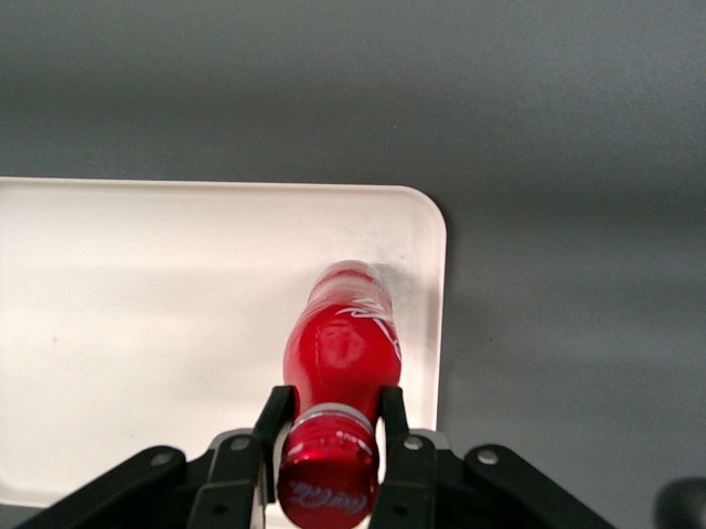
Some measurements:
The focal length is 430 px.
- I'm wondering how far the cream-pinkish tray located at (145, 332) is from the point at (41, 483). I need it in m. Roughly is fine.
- 0.16 metres
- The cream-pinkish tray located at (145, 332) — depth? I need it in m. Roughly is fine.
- 0.33 metres
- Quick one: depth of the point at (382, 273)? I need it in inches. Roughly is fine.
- 12 inches
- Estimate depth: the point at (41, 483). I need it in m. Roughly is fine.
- 0.35 metres
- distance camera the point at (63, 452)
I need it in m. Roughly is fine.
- 0.34 metres
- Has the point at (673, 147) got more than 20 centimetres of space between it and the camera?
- Yes
